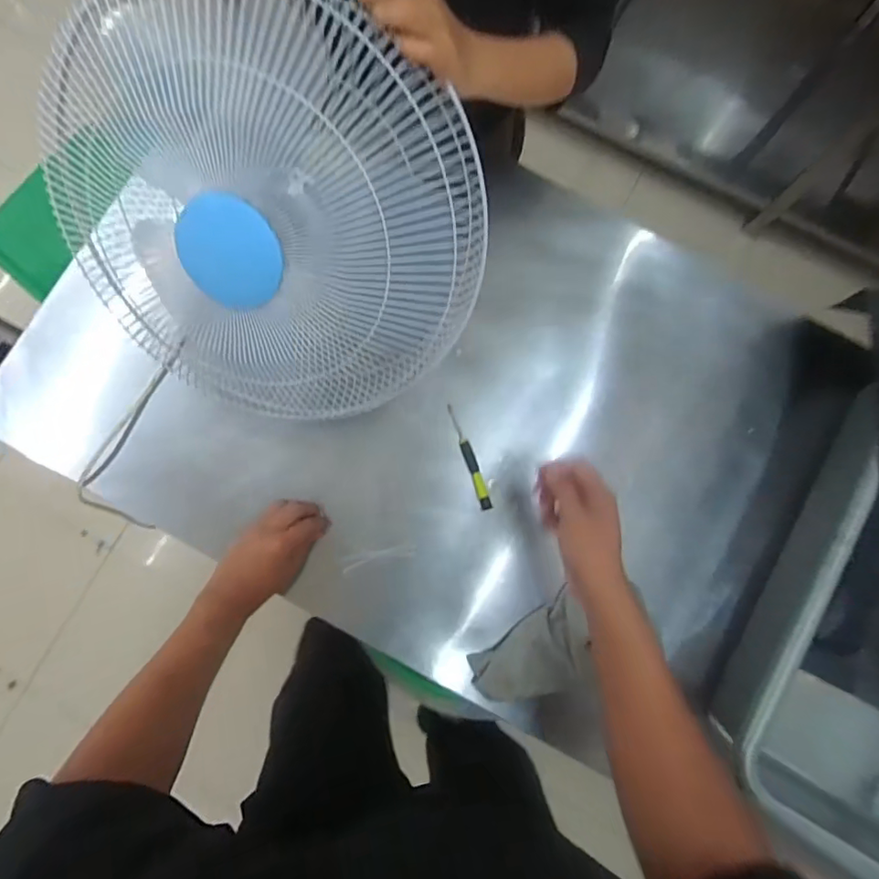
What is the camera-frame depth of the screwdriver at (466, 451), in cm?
70.2
